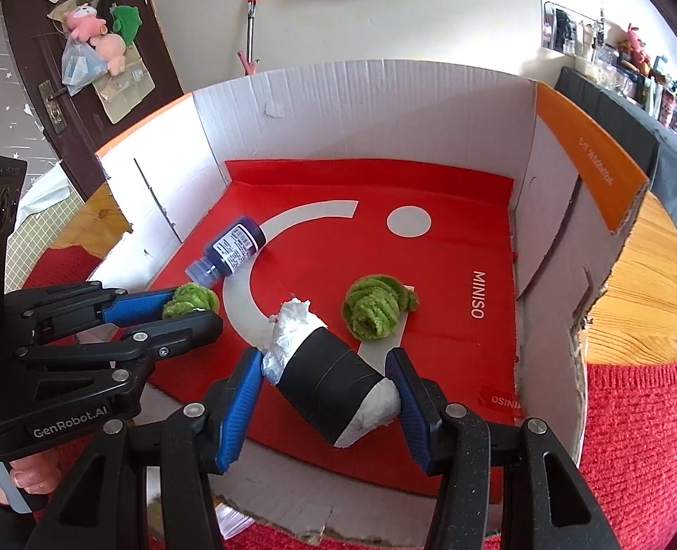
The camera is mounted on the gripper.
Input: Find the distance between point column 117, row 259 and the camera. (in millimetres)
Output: 171 millimetres.
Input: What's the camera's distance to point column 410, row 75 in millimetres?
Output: 156 millimetres.
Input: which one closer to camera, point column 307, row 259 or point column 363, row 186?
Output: Point column 307, row 259.
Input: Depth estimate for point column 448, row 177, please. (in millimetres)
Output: 203 millimetres.
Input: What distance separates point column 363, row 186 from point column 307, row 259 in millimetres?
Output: 85 millimetres.
